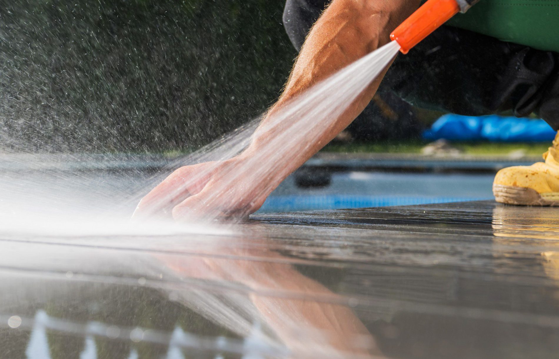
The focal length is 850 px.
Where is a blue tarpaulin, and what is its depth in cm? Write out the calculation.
Location: (490, 128)
Endpoints: (424, 130), (554, 132)
Apparent span = sqrt((554 - 424)^2 + (132 - 130)^2) = 130 px
True span ≈ 65.0 cm
Distance = focal length * true span / apparent span = 850 * 65.0 / 130 = 425.0 cm
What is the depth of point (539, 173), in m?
2.134
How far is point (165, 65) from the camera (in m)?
5.312
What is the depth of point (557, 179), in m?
2.130
